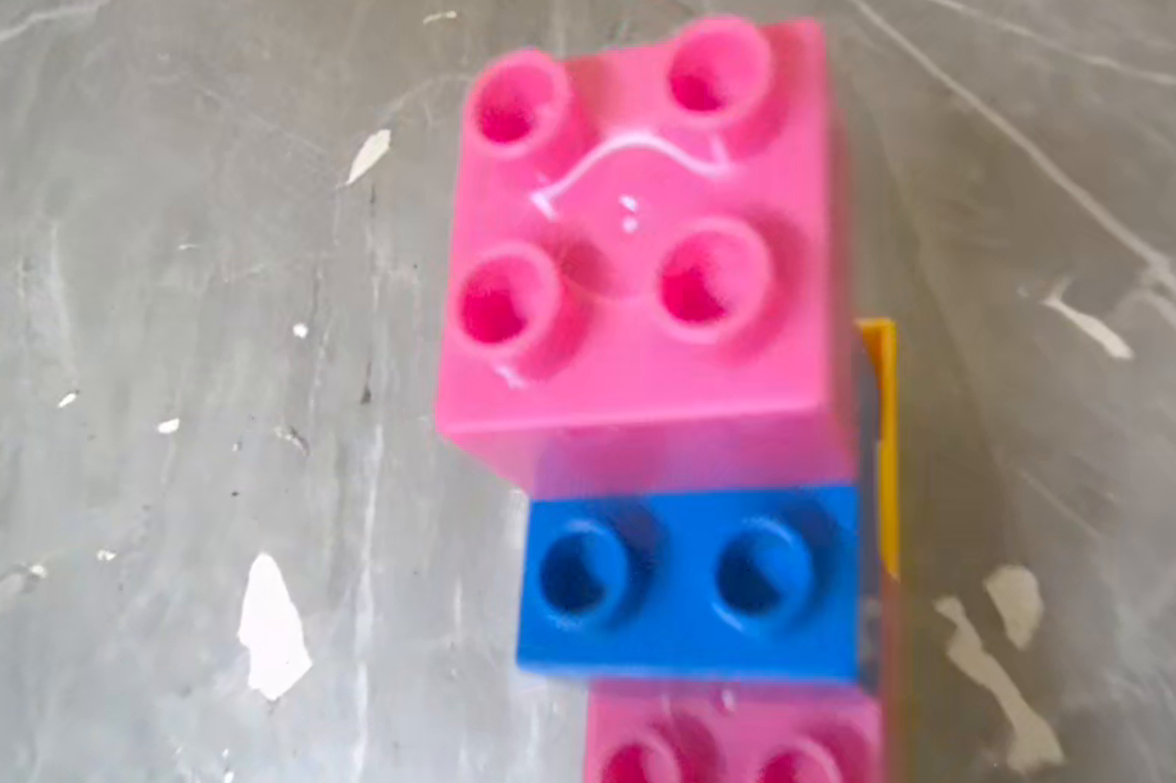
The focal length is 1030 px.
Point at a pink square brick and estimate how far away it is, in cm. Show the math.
Pixel: (648, 345)
Edge pixels: (451, 267), (847, 248)
Apparent size = sqrt((847 - 451)^2 + (267 - 248)^2) = 396 px
Actual size: about 3.0 cm
Distance from the camera = focal length * actual size / apparent size = 1030 * 3.0 / 396 = 7.8 cm
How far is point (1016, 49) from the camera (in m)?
0.162
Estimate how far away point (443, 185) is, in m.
0.184
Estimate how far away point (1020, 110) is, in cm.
15.9
